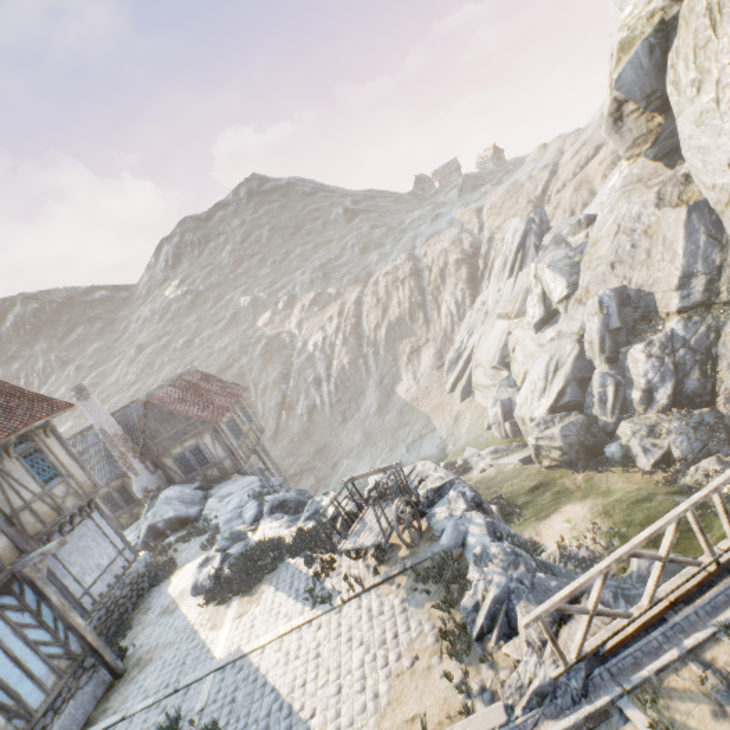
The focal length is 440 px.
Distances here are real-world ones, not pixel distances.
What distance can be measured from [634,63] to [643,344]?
14.0m

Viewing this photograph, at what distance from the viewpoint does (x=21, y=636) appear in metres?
10.6

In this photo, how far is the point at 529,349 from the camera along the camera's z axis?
32469 millimetres

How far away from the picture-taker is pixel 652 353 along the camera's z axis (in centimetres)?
2207

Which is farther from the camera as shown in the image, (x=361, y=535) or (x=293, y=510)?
(x=293, y=510)

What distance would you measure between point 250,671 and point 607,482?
1818 cm

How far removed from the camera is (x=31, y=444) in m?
14.7

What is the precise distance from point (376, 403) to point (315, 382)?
33.2ft

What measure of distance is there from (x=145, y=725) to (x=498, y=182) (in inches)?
3138

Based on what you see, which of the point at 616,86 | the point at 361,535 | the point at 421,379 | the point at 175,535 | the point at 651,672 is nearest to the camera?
the point at 651,672

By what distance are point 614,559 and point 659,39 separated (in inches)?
1044

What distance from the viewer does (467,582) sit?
7754 mm

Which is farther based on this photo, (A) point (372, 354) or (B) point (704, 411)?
(A) point (372, 354)

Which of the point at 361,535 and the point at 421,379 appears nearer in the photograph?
the point at 361,535

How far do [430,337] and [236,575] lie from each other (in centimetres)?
3895

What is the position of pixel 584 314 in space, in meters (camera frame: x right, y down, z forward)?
(12.89, -2.89, 25.71)

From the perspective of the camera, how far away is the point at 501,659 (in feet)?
21.4

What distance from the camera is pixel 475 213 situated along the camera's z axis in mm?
64564

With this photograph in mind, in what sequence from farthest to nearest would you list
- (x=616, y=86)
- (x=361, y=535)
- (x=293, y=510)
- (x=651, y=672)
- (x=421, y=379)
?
(x=421, y=379) → (x=616, y=86) → (x=293, y=510) → (x=361, y=535) → (x=651, y=672)

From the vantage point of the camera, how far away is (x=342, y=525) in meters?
10.5

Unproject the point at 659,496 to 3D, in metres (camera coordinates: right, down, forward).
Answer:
(12.08, 5.39, 17.40)

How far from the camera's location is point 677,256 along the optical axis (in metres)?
21.7

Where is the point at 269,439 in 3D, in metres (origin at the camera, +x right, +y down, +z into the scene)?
(-10.65, 8.53, 50.16)
